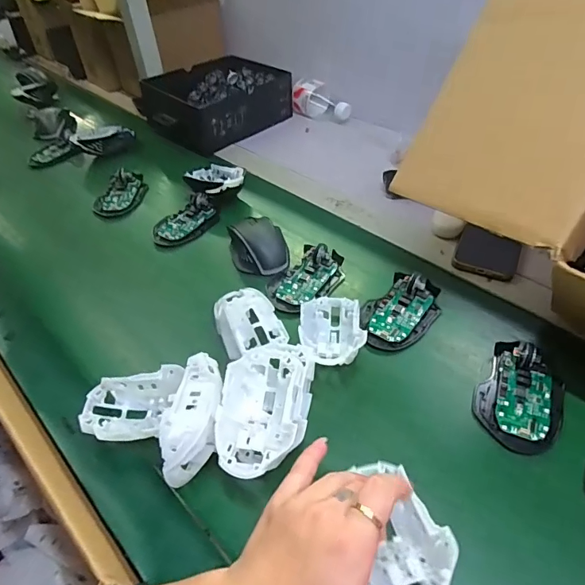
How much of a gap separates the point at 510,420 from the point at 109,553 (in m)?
0.35

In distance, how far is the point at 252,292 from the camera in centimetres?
50.6

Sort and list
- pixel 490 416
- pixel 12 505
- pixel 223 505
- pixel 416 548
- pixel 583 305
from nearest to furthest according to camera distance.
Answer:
pixel 416 548 → pixel 223 505 → pixel 490 416 → pixel 583 305 → pixel 12 505

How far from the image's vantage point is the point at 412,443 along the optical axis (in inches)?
16.37

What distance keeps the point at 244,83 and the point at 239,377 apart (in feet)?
2.21

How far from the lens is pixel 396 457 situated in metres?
0.41

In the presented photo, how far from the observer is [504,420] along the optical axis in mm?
402

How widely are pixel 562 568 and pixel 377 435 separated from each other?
0.17m

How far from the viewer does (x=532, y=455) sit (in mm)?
381

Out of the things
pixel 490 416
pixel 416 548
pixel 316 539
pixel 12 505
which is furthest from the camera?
pixel 12 505

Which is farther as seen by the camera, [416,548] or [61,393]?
[61,393]

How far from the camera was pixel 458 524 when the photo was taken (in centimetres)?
36.4

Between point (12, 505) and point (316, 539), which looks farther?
point (12, 505)

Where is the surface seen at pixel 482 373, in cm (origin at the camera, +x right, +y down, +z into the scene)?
(18.9, 8.0, 44.2)

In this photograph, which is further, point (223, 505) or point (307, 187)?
point (307, 187)

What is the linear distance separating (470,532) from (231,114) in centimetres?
71.3

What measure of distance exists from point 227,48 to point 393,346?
34.24 inches

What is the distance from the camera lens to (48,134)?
0.87 meters

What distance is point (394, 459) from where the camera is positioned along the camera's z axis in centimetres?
40.9

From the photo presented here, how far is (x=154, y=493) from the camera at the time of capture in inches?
15.21

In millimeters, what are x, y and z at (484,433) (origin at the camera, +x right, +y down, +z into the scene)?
(174, 128, 402)

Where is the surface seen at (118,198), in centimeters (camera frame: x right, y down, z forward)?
(-27.5, -14.8, 70.0)

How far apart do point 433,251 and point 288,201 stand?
0.24 meters
